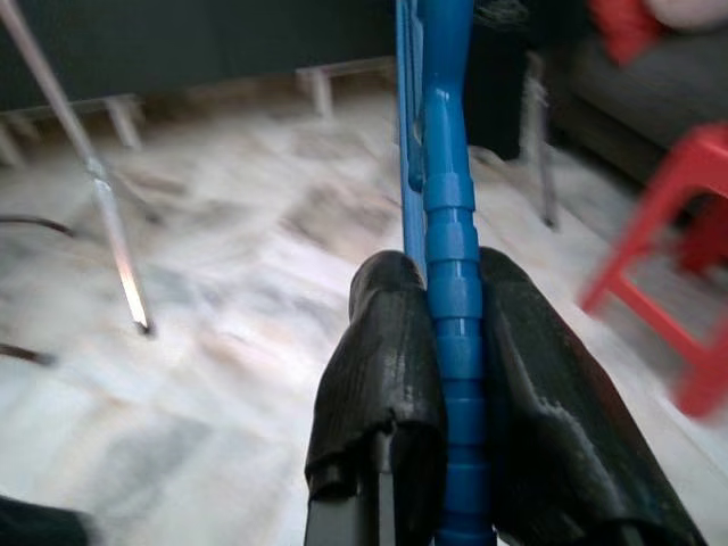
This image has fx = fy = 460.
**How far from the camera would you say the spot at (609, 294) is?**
Depth: 1053 millimetres.

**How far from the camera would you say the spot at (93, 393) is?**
Depth: 912 millimetres.

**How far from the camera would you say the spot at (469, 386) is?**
Depth: 68 millimetres.

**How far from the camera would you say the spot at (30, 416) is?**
Depth: 878 millimetres.

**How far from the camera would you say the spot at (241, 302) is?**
Depth: 1079 millimetres.

